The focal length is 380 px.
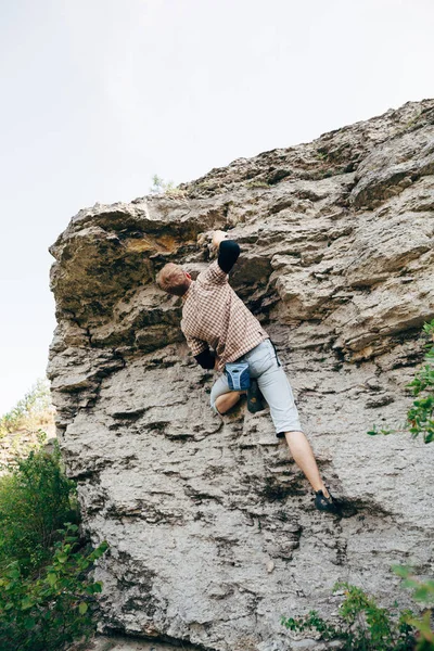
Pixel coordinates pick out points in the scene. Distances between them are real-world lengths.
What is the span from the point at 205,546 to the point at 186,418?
1508mm

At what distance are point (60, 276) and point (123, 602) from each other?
14.4 ft

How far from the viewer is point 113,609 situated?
411 cm

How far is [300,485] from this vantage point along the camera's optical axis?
3852mm

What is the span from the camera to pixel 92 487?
4.95m

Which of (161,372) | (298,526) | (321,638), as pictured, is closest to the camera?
(321,638)

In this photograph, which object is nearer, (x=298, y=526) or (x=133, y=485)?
(x=298, y=526)

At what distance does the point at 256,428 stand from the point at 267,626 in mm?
1778

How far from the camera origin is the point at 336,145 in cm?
575

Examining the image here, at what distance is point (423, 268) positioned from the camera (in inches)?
157

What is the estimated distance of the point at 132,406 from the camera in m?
5.38

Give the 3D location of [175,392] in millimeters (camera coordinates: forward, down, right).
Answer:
(5285, 938, -587)

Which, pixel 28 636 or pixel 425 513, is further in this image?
pixel 28 636

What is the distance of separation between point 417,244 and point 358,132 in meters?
2.64

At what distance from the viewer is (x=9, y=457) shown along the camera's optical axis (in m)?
9.45

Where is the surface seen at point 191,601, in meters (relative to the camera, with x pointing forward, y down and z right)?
(3.75, 2.76, -0.25)

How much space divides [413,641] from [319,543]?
3.23 feet

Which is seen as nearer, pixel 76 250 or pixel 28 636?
pixel 28 636

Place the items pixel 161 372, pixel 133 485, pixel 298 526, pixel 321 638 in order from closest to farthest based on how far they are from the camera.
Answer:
1. pixel 321 638
2. pixel 298 526
3. pixel 133 485
4. pixel 161 372

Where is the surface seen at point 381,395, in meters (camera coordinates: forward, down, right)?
(3.95, 0.74, 1.73)

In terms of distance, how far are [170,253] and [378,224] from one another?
2849 mm

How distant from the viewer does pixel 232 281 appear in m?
5.21

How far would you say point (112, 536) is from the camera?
14.8ft
